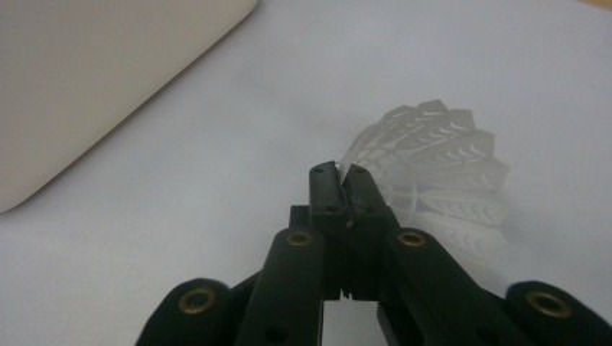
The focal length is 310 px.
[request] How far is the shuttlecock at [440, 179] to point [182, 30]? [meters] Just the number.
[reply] 0.169
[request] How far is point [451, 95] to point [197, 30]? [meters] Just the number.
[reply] 0.163
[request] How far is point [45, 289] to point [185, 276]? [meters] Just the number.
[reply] 0.074
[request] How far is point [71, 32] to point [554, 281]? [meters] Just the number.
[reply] 0.247
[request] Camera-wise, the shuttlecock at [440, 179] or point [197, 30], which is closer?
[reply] shuttlecock at [440, 179]
